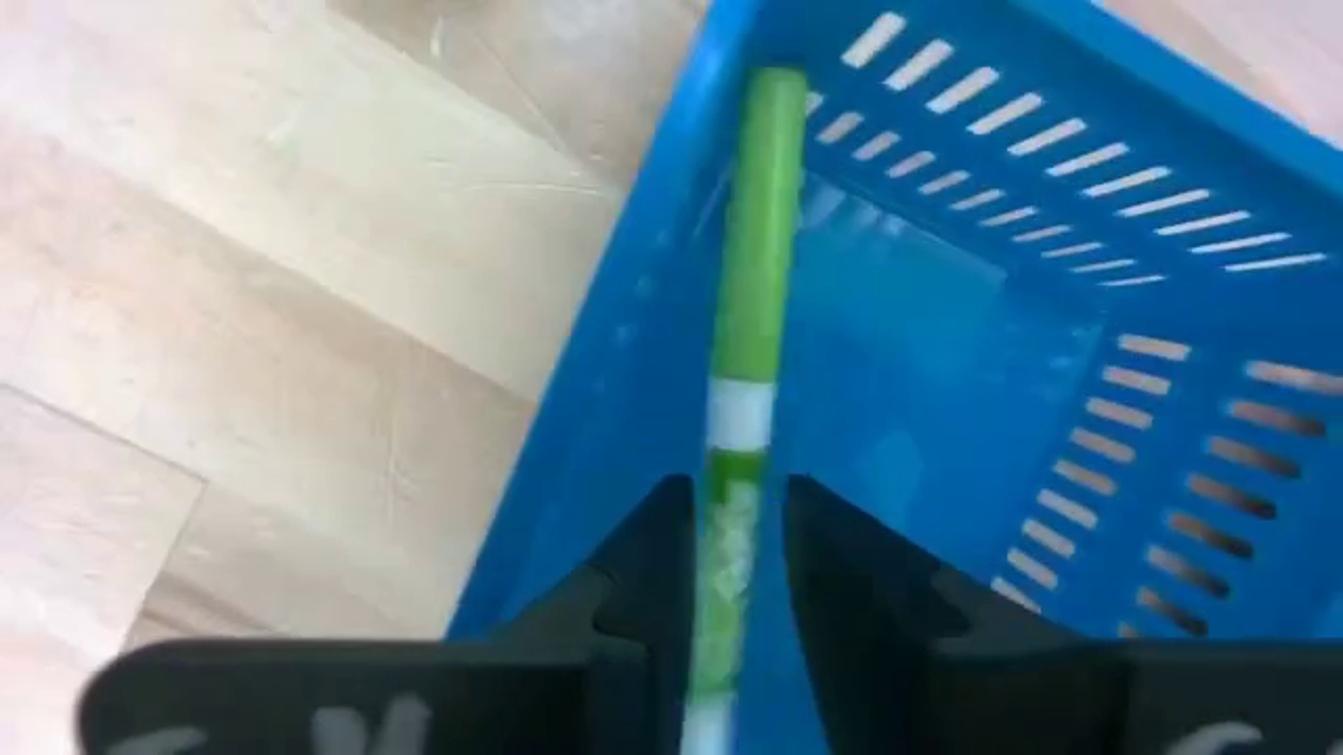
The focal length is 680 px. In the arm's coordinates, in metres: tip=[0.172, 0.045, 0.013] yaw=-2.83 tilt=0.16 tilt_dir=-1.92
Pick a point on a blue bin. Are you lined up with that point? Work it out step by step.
Blue bin: at (1060, 384)
Spot straight below the gripper: (712, 440)
Gap right in the picture ~ 0.074 m
Gap up in the picture ~ 0.010 m
Picture right, in the arm's axes = (cos(yaw), sin(yaw)) = (cos(-2.83), sin(-2.83)) = (-0.952, -0.307)
Picture up, in the arm's axes = (-sin(yaw), cos(yaw)) = (0.307, -0.952)
Move = gap right * picture right + gap up * picture up = 0.074 * (-0.952, -0.307) + 0.010 * (0.307, -0.952) = (-0.067, -0.032) m
New position = tip + move = (0.172, 0.045) + (-0.067, -0.032) = (0.105, 0.013) m
Distance to move = sqrt((-0.067)**2 + (-0.032)**2) = 0.074 m
Lined up (within 0.02 m)? 0.074 >= 0.02, so no
